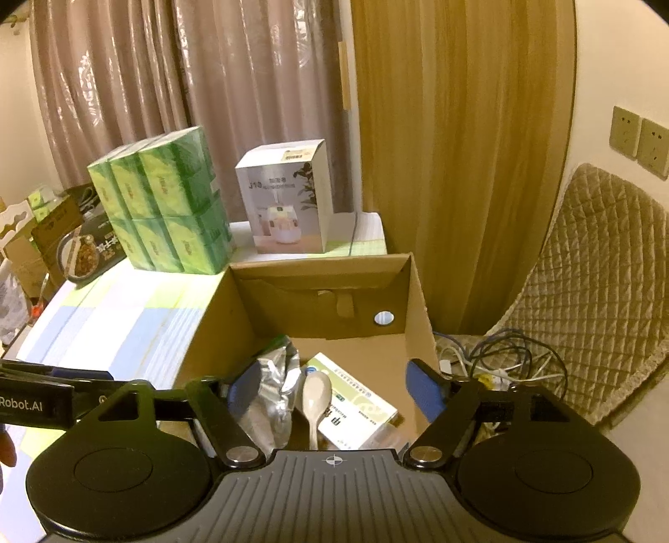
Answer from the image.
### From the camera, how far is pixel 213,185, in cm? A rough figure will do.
49

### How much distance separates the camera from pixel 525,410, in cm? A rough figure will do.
7

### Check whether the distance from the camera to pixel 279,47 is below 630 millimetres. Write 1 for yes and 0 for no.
0

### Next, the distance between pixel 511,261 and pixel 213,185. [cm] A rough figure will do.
74

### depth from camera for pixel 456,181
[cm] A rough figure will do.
61

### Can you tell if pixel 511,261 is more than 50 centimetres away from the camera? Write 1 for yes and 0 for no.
1

